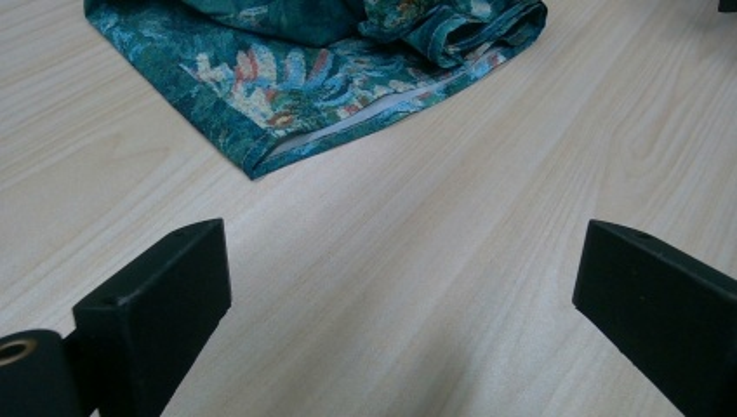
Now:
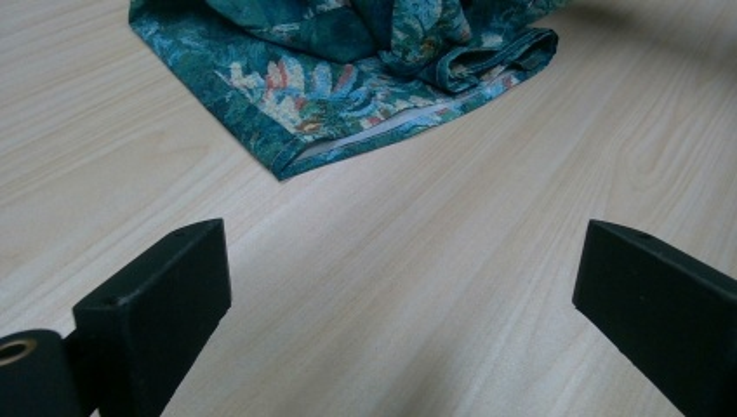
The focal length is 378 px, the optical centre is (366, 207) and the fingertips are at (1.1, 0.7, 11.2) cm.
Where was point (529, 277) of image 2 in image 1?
[514, 277]
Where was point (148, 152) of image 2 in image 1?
[106, 156]
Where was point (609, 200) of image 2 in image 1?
[601, 190]
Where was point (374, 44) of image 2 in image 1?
[349, 19]
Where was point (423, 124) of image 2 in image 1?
[404, 110]
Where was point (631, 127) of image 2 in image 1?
[626, 109]
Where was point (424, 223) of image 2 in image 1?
[403, 221]
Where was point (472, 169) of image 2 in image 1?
[455, 159]
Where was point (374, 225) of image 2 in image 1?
[350, 225]
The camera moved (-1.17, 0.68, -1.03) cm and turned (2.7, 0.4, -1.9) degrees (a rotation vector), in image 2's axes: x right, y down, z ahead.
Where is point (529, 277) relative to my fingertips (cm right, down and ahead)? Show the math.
Match in image 1: (514, 277)
Lens distortion: small
With the camera's turn undone = (514, 277) rotated by (-2.7, -0.4, 1.9) degrees = (510, 300)
Shift in y = 300 - 277 = 23 px
Pixels from centre = 300 - 207 = 93 px
Depth = (focal length * move down - pixels from centre * move ahead) / shift = (378 * 0.68 - 93 * (-1.03)) / 23 = (257.04 - (-95.79)) / 23 = 352.83 / 23 = 15.3 cm
Right of the camera = (x - centre x) * depth / focal length = (529 - 366) * 15.3 / 378 = 6.6 cm
Down from the camera = (y - centre y) * depth / focal length = (277 - 207) * 15.3 / 378 = 2.8 cm
Offset = (right, down, depth) - fingertips = (6.6, 2.8, 15.3) - (1.1, 0.7, 11.2) = (5.5, 2.1, 4.1) cm
Between the fingers? no
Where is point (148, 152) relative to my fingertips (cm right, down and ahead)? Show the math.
Match in image 1: (106, 156)
Lens distortion: small
With the camera's turn undone = (106, 156) rotated by (-2.7, -0.4, 1.9) degrees = (105, 165)
Shift in x = 105 - 148 = -43 px
Pixels from centre = 105 - 366 = -261 px
Depth = (focal length * move right - pixels from centre * move ahead) / shift = (378 * (-1.17) - (-261) * (-1.03)) / (-43) = (-442.26 - 268.83) / (-43) = -711.09 / (-43) = 16.5 cm
Right of the camera = (x - centre x) * depth / focal length = (148 - 366) * 16.5 / 378 = -9.5 cm
Down from the camera = (y - centre y) * depth / focal length = (152 - 207) * 16.5 / 378 = -2.4 cm
Offset = (right, down, depth) - fingertips = (-9.5, -2.4, 16.5) - (1.1, 0.7, 11.2) = (-10.6, -3.1, 5.3) cm
Between the fingers? no
